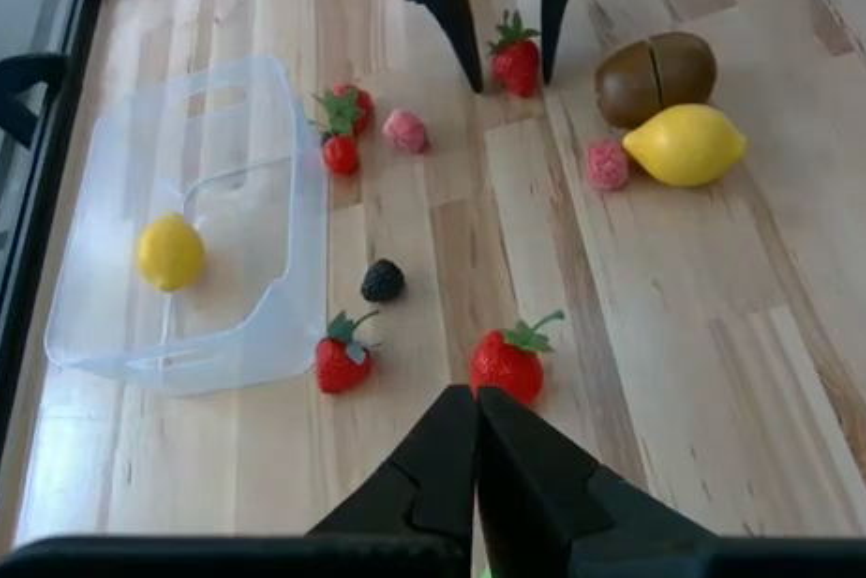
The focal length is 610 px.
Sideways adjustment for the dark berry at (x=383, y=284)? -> For the dark berry at (x=383, y=284): 3.7 cm left.
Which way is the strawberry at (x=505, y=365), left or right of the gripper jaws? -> That's right.
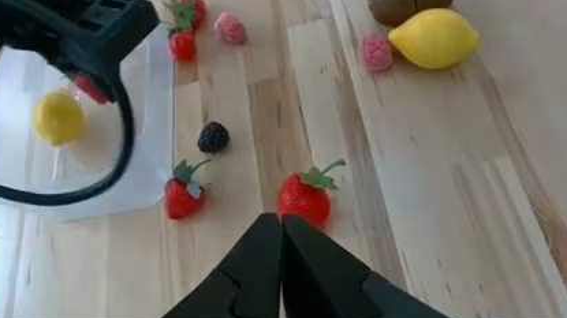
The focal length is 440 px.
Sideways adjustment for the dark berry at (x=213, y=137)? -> For the dark berry at (x=213, y=137): 3.7 cm left.
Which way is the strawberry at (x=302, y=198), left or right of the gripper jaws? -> That's right.
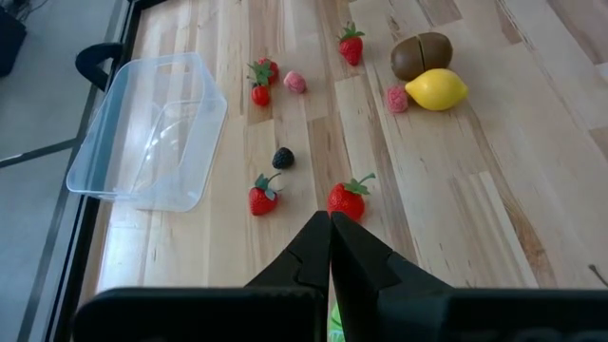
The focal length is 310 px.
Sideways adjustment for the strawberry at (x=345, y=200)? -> For the strawberry at (x=345, y=200): 2.6 cm right.
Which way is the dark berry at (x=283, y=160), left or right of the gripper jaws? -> That's left.
